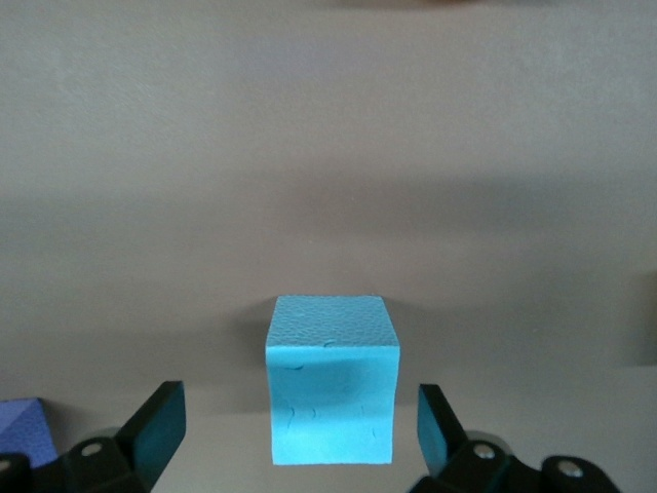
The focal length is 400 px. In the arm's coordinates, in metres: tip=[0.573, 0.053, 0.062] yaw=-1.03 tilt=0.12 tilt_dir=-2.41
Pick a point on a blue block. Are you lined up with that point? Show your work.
Blue block: at (332, 344)
Spot straight below the gripper: (305, 377)
Offset right in the image ≈ 0.012 m
Offset up in the image ≈ 0.014 m
Image right, in the arm's axes = (cos(yaw), sin(yaw)) = (cos(-1.03), sin(-1.03)) = (0.515, -0.857)
Image up, in the arm's axes = (-sin(yaw), cos(yaw)) = (0.857, 0.515)
Move = offset right · image right + offset up · image up = 0.012 · (0.515, -0.857) + 0.014 · (0.857, 0.515) = (0.018, -0.003) m
Goal = tip + move = (0.573, 0.053) + (0.018, -0.003) = (0.591, 0.050) m
Distance to move = √(0.018² + (-0.003)²) = 0.018 m
Lined up (within 0.02 m)? 0.018 < 0.02, so yes
